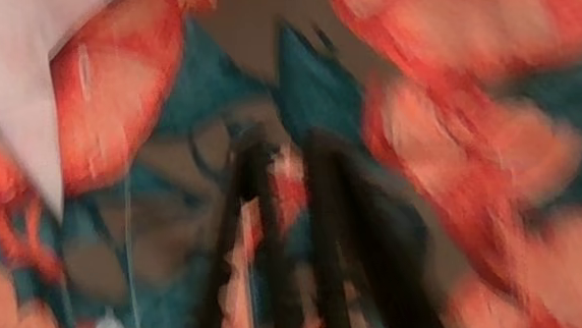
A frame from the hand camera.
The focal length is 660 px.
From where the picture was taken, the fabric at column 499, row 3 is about 20.0cm away.
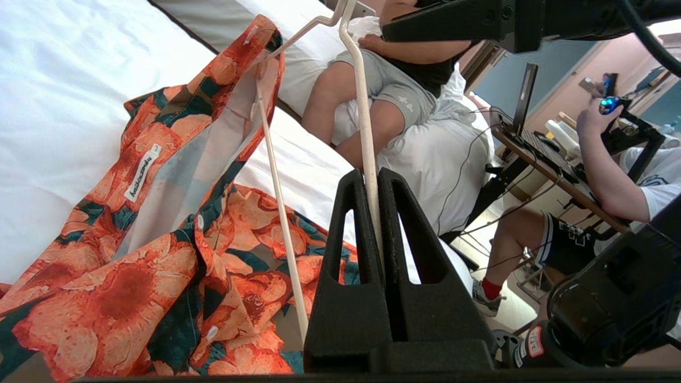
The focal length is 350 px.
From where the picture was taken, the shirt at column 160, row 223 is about 29.0cm away.
